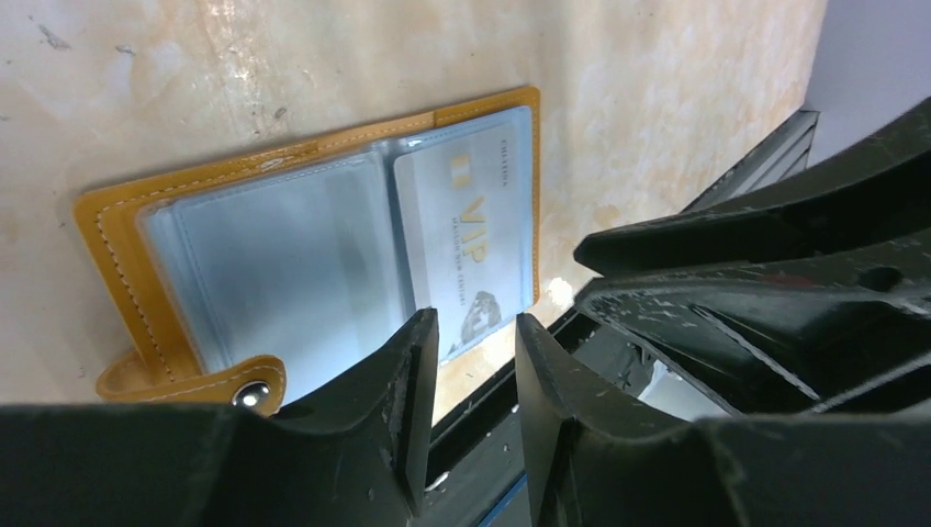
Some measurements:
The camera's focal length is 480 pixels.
Q1. Please say distance from gripper finger tip until the thin silvery credit card near 460,178. No need to be exact.
A1. The Euclidean distance from the gripper fingertips to the thin silvery credit card near 460,178 is 5 cm.

